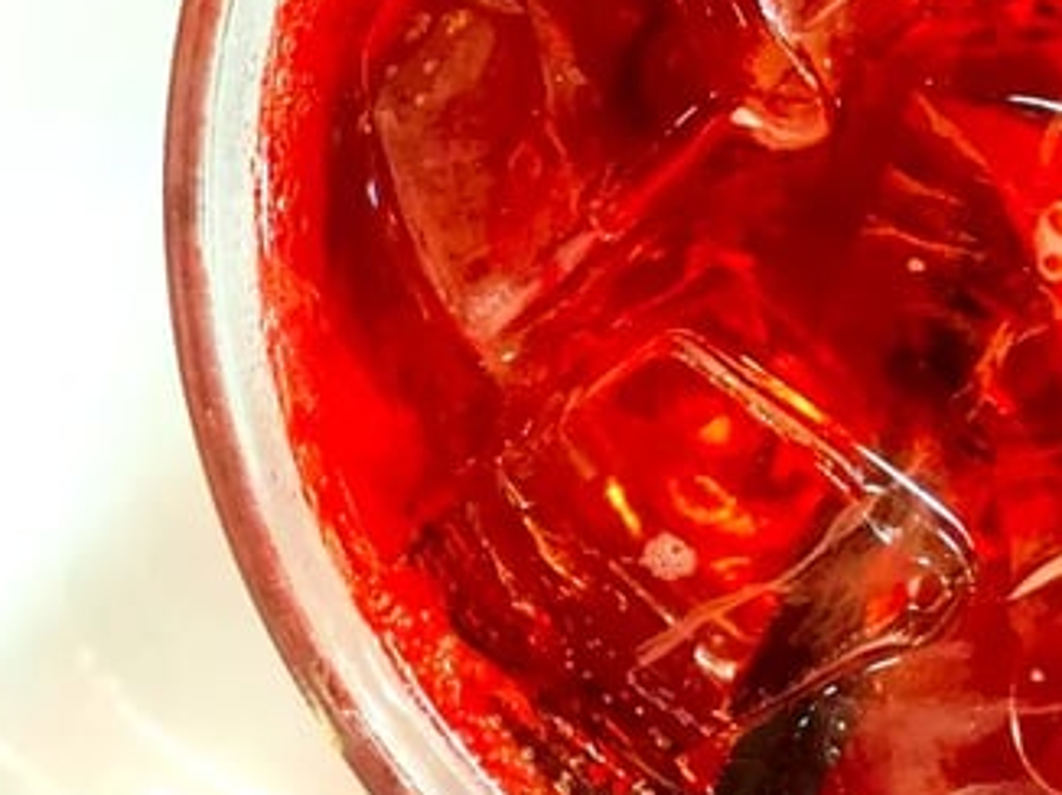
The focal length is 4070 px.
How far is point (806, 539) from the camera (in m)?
0.22
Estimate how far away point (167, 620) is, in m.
0.24
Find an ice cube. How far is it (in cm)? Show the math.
Pixel: (692, 552)
Edge pixels: (425, 565), (965, 539)
Size in the image = √((965 - 425)² + (565 - 539)²) = 541 px
True size ≈ 2.9 cm
Depth = focal length × true size / size in the image = 4070 × 2.9 / 541 = 21.8 cm
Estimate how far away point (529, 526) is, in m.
0.22
